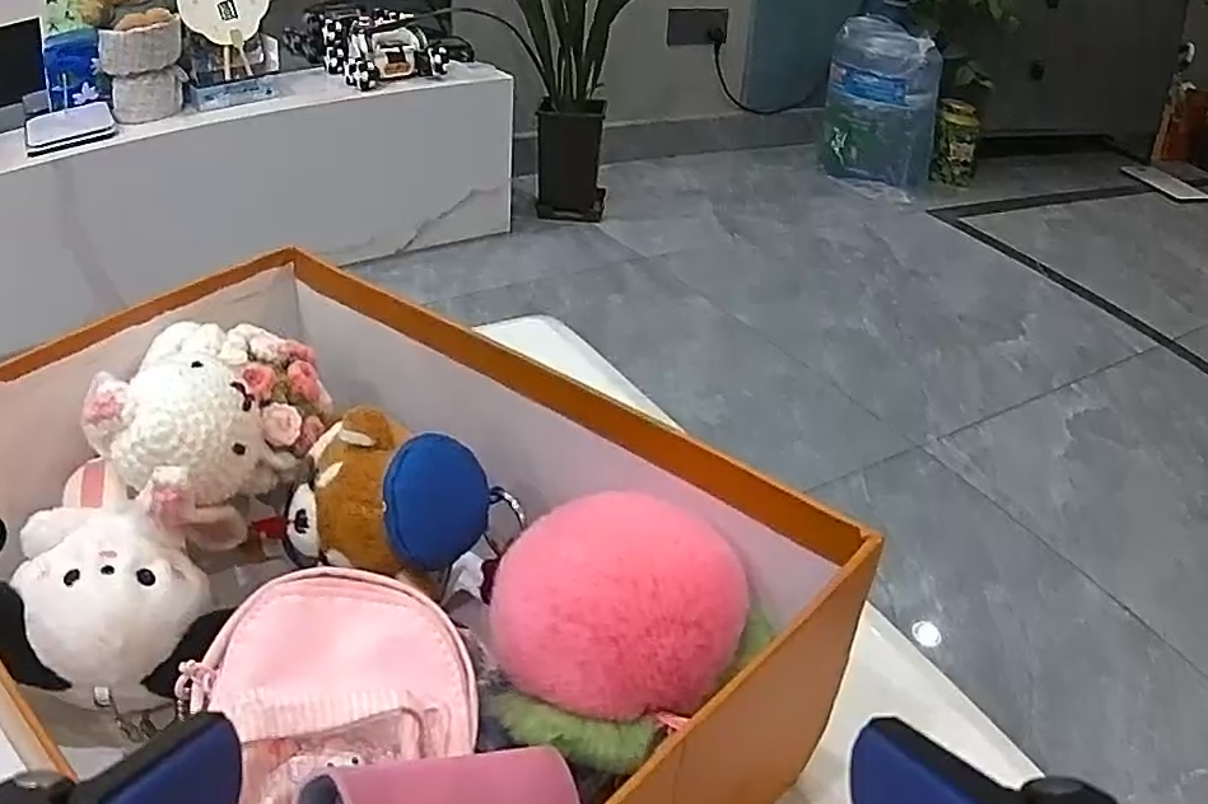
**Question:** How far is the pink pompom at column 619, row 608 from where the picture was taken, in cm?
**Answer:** 27.9 cm

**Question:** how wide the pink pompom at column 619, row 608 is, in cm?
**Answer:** 7.9 cm

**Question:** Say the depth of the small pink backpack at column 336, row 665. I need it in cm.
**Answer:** 28.5 cm

